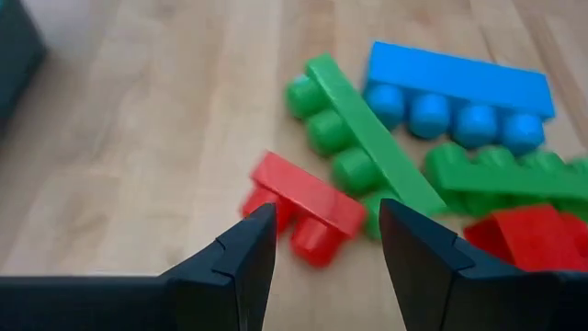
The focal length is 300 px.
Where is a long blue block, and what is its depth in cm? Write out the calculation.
Location: (459, 87)
Opposite edges: (365, 83), (548, 118)
Apparent size = sqrt((548 - 365)^2 + (118 - 83)^2) = 186 px
True size ≈ 12.4 cm
Distance from the camera = focal length * true size / apparent size = 300 * 12.4 / 186 = 20.0 cm
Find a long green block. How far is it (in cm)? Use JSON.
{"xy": [362, 146], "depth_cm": 17.1}
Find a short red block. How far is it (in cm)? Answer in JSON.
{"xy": [308, 207], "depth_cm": 14.9}
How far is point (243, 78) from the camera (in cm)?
22.7
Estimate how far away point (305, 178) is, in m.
0.15
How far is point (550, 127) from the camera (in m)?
0.23
